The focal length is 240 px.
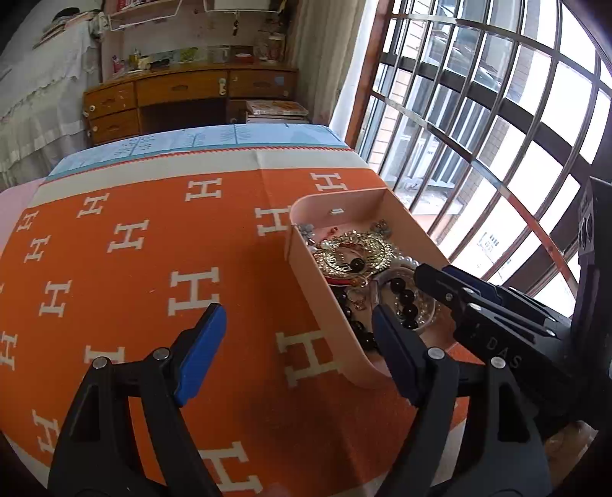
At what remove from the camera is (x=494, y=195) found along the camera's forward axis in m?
0.41

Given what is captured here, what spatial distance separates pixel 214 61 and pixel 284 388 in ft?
4.62

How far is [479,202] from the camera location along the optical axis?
0.47 metres

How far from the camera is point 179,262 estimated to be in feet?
0.64

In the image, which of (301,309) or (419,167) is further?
(419,167)

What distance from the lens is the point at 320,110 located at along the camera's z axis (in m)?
0.78

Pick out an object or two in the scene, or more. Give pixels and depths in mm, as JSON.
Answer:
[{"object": "orange cloth", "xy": [126, 306], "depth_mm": 155}]

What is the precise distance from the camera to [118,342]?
0.13 meters

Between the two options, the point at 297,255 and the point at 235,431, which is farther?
the point at 297,255

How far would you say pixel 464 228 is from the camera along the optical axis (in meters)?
0.53

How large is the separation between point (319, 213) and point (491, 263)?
513mm

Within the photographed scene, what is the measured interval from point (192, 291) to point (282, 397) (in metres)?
0.11

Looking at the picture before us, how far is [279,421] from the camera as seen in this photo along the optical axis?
122 millimetres

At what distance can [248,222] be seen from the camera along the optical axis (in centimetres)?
24.4

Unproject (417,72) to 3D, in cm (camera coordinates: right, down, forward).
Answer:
(39.9, -58.5, 57.7)

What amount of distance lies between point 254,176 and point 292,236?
0.491 feet

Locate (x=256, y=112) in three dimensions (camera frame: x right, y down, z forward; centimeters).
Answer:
(-17.8, -51.1, 81.6)

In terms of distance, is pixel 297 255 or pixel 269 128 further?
pixel 269 128
